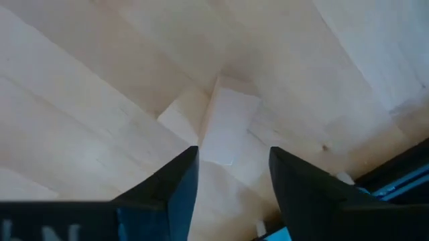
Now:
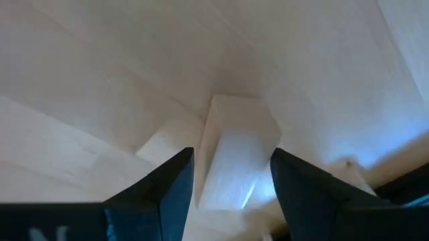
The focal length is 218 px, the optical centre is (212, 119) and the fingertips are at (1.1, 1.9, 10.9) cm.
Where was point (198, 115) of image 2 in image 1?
[203, 89]
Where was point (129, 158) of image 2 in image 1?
[151, 122]
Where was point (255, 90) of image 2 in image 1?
[249, 74]
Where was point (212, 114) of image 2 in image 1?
[216, 92]
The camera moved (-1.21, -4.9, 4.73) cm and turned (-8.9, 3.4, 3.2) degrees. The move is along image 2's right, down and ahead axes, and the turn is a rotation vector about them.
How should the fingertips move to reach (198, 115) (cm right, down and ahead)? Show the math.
Match in image 1: (203, 89)
Lens distortion: small
With the camera's turn undone = (203, 89) rotated by (8.9, -3.4, -3.2) degrees = (187, 54)
Shift in y = 54 - 115 = -61 px
Pixels from centre = 54 - 119 = -65 px
Depth = (focal length * move down - pixels from centre * move ahead) / shift = (218 * (-4.9) - (-65) * 4.73) / (-61) = (-1068.2 - (-307.45)) / (-61) = -760.75 / (-61) = 12.5 cm
Right of the camera = (x - centre x) * depth / focal length = (198 - 212) * 12.5 / 218 = -0.8 cm
Down from the camera = (y - centre y) * depth / focal length = (115 - 119) * 12.5 / 218 = -0.2 cm
From the fingertips = (right, down, depth) - fingertips = (-0.8, -0.2, 12.5) - (1.1, 1.9, 10.9) = (-1.9, -2.1, 1.6) cm
Between the fingers? no
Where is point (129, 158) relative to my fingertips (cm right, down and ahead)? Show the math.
Match in image 1: (151, 122)
Lens distortion: small
With the camera's turn undone = (151, 122) rotated by (8.9, -3.4, -3.2) degrees = (135, 92)
Shift in y = 92 - 158 = -66 px
Pixels from centre = 92 - 119 = -27 px
Depth = (focal length * move down - pixels from centre * move ahead) / shift = (218 * (-4.9) - (-27) * 4.73) / (-66) = (-1068.2 - (-127.71)) / (-66) = -940.49 / (-66) = 14.2 cm
Right of the camera = (x - centre x) * depth / focal length = (129 - 212) * 14.2 / 218 = -5.4 cm
Down from the camera = (y - centre y) * depth / focal length = (158 - 119) * 14.2 / 218 = 2.5 cm
From the fingertips = (right, down, depth) - fingertips = (-5.4, 2.5, 14.2) - (1.1, 1.9, 10.9) = (-6.5, 0.6, 3.3) cm
Between the fingers? no
